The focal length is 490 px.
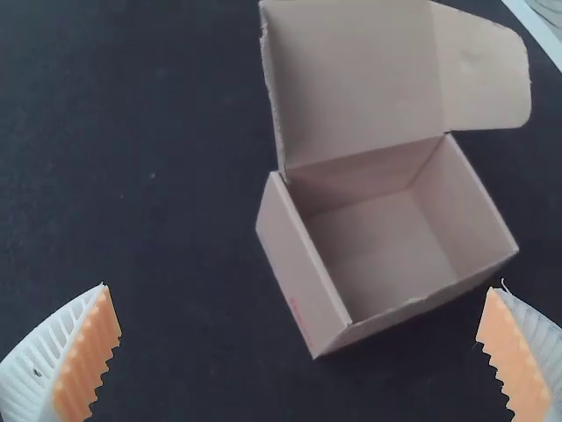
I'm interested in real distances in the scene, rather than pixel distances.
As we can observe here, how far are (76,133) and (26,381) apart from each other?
1.327 ft

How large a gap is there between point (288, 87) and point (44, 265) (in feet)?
0.83

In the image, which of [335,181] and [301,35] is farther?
[335,181]

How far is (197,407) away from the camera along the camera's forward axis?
339mm

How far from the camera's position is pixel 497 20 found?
0.76 m

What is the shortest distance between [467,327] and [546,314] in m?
0.11

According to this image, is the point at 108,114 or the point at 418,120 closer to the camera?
the point at 418,120

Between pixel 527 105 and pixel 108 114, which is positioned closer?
pixel 527 105

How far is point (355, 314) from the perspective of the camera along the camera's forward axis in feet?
1.33

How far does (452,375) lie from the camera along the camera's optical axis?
40.0 centimetres

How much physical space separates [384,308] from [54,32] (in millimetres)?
507

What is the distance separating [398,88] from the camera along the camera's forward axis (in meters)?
0.37

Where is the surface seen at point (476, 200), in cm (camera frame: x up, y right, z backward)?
(1.7, 15.1, -39.9)

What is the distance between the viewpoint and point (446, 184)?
0.43m

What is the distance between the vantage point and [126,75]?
0.48m

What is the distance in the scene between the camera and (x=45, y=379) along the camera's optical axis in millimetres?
87

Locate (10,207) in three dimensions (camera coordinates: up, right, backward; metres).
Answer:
(0.011, -0.275, -0.375)

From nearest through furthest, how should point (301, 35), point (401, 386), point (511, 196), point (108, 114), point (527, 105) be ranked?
point (301, 35) < point (527, 105) < point (401, 386) < point (108, 114) < point (511, 196)

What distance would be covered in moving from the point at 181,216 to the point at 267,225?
3.23 inches

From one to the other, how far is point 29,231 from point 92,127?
12.9cm

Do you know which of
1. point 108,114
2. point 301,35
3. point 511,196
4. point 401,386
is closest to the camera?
point 301,35

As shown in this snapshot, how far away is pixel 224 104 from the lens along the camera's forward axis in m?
0.49

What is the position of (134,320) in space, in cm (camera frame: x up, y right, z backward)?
(-8.0, -13.5, -36.1)
